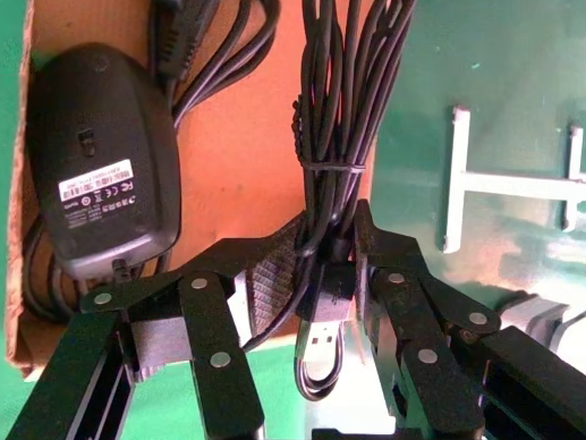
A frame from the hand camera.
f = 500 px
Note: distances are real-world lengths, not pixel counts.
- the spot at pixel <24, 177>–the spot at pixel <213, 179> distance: 101 millimeters
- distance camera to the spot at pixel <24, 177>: 240 millimeters
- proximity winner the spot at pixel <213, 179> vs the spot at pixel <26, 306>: the spot at pixel <26, 306>
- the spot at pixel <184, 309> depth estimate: 102 millimeters
